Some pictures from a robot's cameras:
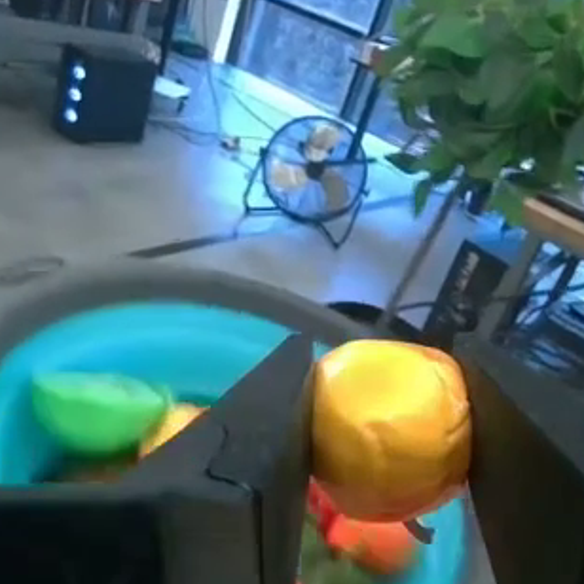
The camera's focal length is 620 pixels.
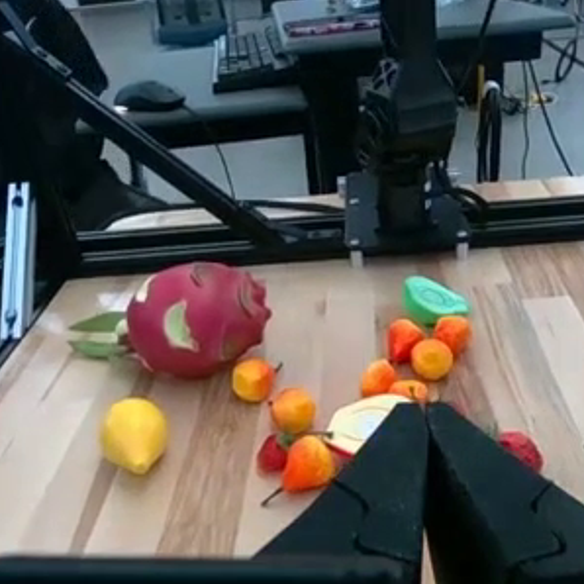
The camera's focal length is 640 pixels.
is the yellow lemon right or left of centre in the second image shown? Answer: left
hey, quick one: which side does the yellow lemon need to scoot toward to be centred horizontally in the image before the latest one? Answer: left
